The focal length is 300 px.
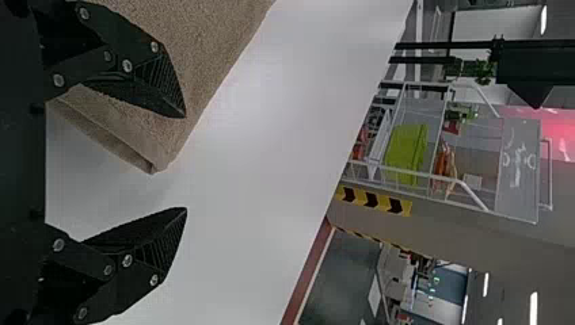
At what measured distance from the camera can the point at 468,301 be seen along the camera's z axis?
703.2 cm

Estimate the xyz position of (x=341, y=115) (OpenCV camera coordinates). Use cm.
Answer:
(9.9, -9.2, 59.5)

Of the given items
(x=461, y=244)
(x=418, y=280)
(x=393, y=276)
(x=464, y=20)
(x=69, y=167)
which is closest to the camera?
(x=69, y=167)

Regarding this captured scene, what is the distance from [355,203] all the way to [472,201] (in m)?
0.833

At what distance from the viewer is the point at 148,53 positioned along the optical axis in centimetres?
14.6

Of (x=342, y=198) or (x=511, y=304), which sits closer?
(x=342, y=198)

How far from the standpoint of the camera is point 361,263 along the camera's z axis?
4.751 metres

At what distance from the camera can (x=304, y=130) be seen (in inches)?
18.44

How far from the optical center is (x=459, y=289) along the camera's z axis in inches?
294.55

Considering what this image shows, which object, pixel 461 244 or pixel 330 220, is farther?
pixel 330 220

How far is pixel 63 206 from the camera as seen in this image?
0.188 meters

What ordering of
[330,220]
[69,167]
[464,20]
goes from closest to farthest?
[69,167], [330,220], [464,20]

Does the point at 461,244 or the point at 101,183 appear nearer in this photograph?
the point at 101,183

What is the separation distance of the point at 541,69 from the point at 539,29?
178.57 inches

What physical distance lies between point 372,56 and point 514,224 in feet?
6.161

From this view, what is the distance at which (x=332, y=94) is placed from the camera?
543 mm

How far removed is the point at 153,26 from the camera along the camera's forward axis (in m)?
0.213

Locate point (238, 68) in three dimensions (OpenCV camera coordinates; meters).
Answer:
(-0.057, -0.098, 0.310)

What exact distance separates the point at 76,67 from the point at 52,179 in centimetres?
10.9

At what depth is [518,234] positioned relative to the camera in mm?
1873

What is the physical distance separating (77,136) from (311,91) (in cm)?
33.9

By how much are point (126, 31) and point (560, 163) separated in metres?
2.734

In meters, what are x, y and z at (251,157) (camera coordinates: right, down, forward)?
(-0.049, -0.004, 0.360)
